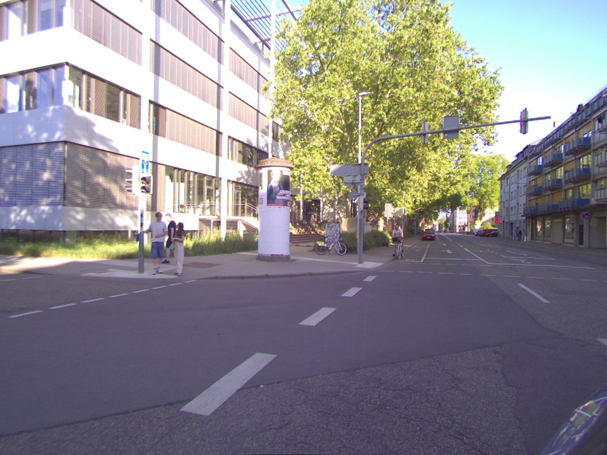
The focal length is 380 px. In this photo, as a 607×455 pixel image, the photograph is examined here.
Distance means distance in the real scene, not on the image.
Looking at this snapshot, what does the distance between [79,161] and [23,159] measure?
309cm

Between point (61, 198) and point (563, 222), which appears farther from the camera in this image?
point (563, 222)

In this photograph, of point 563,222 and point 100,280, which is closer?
point 100,280

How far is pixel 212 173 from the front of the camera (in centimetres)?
3010

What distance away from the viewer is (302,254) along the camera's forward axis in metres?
18.6

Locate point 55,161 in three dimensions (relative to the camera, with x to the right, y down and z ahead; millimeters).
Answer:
(-12358, -3140, 18087)

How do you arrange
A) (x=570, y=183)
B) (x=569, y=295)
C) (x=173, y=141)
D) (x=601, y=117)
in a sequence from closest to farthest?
(x=569, y=295), (x=173, y=141), (x=601, y=117), (x=570, y=183)

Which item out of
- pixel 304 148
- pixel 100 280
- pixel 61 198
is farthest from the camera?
pixel 304 148

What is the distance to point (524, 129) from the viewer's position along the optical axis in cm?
1481

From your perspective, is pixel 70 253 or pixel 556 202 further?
pixel 556 202

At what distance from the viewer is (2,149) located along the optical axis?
63.8ft

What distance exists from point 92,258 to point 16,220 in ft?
28.5

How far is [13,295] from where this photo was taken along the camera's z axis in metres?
7.13

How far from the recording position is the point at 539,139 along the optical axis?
60374 mm

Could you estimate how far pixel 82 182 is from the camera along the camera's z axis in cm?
1888

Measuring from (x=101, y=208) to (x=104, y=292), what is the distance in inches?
549

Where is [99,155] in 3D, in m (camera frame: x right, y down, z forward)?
(-11.10, -3.78, 19.88)

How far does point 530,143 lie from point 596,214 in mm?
29136

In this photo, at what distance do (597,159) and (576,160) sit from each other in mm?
5811

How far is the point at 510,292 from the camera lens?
912 centimetres

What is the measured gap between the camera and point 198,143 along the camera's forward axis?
93.7 ft

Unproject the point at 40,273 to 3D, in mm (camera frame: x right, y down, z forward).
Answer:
(-7759, 1323, 10719)

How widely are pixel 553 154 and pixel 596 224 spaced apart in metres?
11.1
